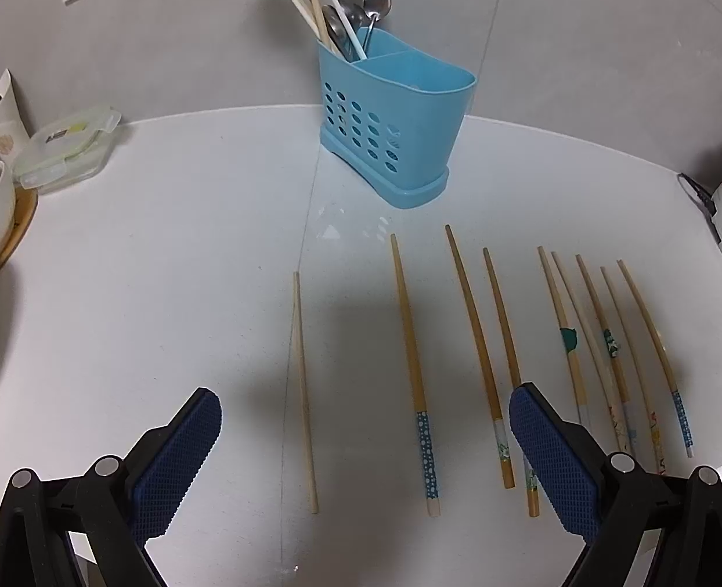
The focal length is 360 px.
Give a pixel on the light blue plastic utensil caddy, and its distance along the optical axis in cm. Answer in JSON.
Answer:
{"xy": [390, 133], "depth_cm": 29.2}

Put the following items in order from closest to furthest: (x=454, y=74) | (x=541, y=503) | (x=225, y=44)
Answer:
(x=541, y=503) → (x=454, y=74) → (x=225, y=44)

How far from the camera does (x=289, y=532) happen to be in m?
0.21

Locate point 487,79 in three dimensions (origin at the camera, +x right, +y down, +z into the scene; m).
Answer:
(0.168, -0.286, 0.394)

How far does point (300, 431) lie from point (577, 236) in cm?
35.2

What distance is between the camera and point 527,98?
41.1 centimetres

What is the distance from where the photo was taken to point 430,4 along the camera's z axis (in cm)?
30.9

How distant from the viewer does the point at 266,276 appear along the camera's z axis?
30.9 centimetres

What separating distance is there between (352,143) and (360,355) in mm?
219

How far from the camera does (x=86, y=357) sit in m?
0.26

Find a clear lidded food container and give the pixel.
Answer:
(68, 147)

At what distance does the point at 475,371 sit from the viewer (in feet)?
0.89

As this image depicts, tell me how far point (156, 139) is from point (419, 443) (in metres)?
0.49

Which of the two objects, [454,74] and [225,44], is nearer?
[454,74]

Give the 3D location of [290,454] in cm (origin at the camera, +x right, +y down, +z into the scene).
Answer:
(-5.1, 11.6, 23.6)

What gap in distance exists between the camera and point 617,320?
301mm

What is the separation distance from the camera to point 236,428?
0.24 metres

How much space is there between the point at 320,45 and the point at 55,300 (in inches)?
15.12

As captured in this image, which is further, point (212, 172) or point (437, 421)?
point (212, 172)
